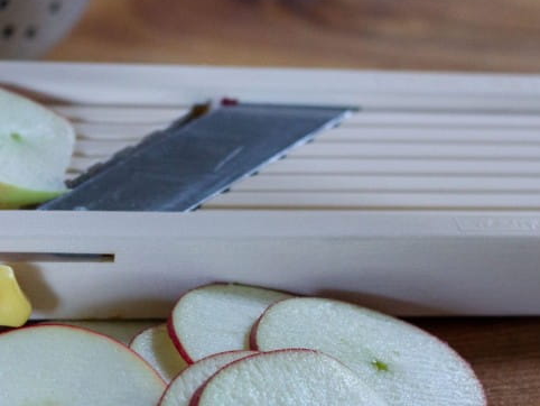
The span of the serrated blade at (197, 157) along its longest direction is 10.1 centimetres.
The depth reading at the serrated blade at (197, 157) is 50.8 centimetres.
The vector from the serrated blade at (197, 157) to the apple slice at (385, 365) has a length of 10.0 centimetres.
